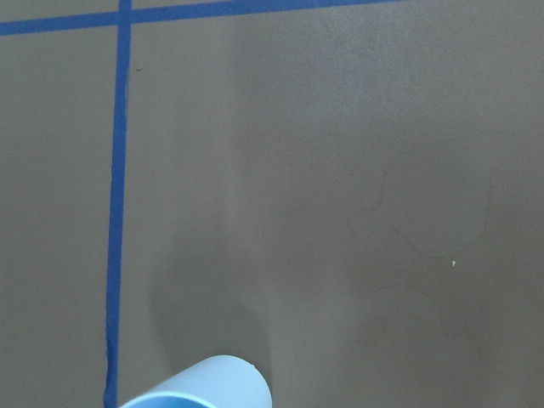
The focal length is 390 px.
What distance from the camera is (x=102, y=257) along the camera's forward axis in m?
0.265

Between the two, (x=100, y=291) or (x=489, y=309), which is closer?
(x=489, y=309)

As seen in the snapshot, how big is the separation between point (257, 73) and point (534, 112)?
0.549ft

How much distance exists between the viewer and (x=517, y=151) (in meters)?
0.227

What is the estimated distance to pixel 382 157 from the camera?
0.784 feet

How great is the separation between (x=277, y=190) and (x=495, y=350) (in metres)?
0.156

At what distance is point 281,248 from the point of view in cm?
24.5

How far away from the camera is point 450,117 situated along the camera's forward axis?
0.234m

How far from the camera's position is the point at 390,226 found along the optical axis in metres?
0.235

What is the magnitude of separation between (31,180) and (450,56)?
0.290 metres

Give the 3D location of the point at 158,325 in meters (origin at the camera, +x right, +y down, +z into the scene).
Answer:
(-0.074, 0.080, 0.255)

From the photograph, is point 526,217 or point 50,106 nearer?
point 526,217

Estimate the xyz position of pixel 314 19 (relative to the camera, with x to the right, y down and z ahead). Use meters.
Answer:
(0.027, -0.117, 0.251)

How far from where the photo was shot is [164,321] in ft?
0.836

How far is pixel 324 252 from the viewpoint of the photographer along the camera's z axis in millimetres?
241

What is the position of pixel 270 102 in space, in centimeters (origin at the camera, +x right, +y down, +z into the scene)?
(-0.1, -6.5, 25.2)

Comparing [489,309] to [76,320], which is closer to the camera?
[489,309]

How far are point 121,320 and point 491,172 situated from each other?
250 millimetres

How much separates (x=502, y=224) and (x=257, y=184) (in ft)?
0.481

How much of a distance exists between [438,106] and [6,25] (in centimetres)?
31.1

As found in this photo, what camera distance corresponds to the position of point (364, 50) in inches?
9.63
